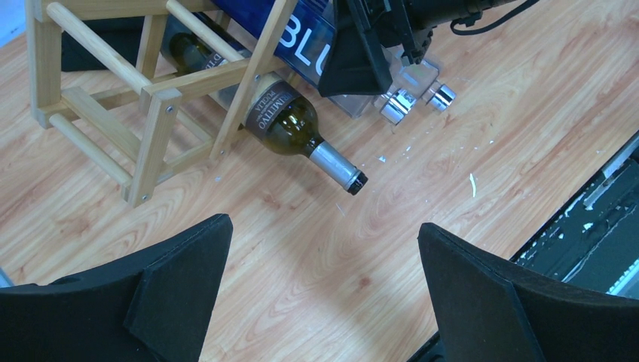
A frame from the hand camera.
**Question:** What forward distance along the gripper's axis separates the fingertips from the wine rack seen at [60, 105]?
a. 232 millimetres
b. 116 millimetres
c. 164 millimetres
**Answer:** c

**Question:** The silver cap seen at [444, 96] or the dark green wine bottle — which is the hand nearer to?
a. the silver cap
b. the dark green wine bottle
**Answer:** b

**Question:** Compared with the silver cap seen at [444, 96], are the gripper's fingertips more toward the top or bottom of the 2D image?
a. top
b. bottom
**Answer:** b

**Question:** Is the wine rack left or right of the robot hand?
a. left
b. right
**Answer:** a

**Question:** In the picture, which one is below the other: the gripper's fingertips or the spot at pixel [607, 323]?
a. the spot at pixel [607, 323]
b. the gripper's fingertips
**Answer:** a

